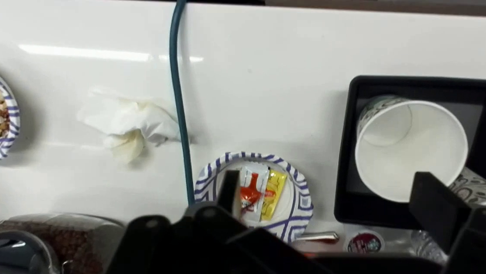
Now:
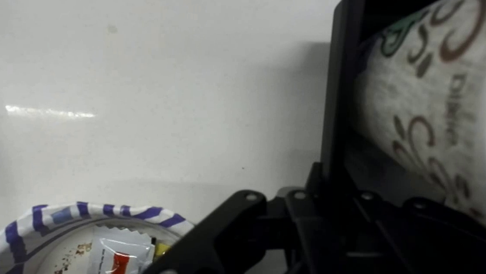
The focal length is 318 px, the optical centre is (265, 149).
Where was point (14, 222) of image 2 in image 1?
[218, 158]
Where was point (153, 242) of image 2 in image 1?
[268, 168]
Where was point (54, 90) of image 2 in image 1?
[225, 100]
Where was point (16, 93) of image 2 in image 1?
[210, 102]
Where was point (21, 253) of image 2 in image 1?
[218, 170]
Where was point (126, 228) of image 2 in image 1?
[256, 162]
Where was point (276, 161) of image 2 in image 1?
[329, 132]
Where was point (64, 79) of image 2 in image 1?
[229, 95]
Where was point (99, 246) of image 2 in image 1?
[245, 169]
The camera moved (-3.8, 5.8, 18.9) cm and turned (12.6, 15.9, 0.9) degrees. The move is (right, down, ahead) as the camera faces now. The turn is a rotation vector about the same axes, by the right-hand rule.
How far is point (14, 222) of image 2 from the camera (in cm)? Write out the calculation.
Match in image 1: (218, 158)
Lens distortion: small
Corrected for the turn = (218, 158) rotated by (-12.6, -15.9, -0.9) degrees = (118, 236)
Disparity in x = 118 − 14 = 104 px
Pixels from centre = 118 − 265 = -147 px
Depth = (focal length × move right − pixels from centre × move ahead) ÷ disparity = (318 × (-3.8) − (-147) × 18.9) ÷ 104 = (-1208.4 − (-2778.3)) ÷ 104 = 1569.9 ÷ 104 = 15.1 cm
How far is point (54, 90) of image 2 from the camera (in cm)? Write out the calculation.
Match in image 1: (225, 100)
Lens distortion: small
Corrected for the turn = (225, 100) rotated by (-12.6, -15.9, -0.9) degrees = (130, 171)
Disparity in y = 171 − 90 = 81 px
Pixels from centre = 171 − 149 = 22 px
Depth = (focal length × move down − pixels from centre × move ahead) ÷ disparity = (318 × 5.8 − 22 × 18.9) ÷ 81 = (1844.4 − 415.8) ÷ 81 = 1428.6 ÷ 81 = 17.6 cm
